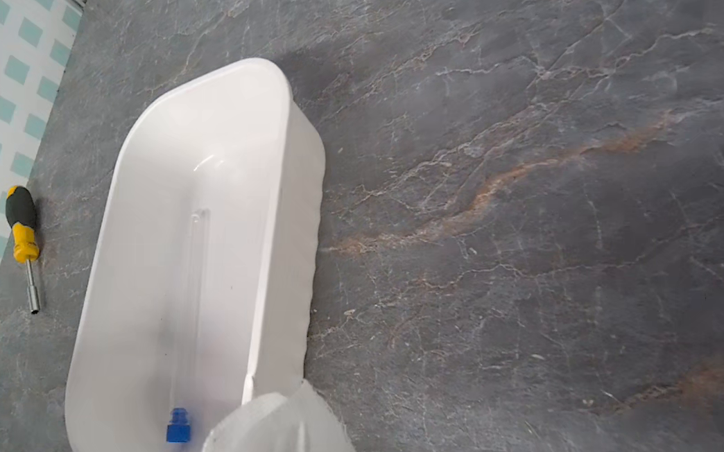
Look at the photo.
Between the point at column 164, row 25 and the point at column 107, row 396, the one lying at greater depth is the point at column 164, row 25.
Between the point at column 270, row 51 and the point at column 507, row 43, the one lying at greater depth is the point at column 270, row 51.
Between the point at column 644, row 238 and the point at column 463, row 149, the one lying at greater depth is the point at column 463, row 149.
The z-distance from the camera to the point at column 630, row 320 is 0.222m.
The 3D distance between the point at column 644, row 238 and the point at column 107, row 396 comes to 0.318m.
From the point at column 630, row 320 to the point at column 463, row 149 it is 0.113m.
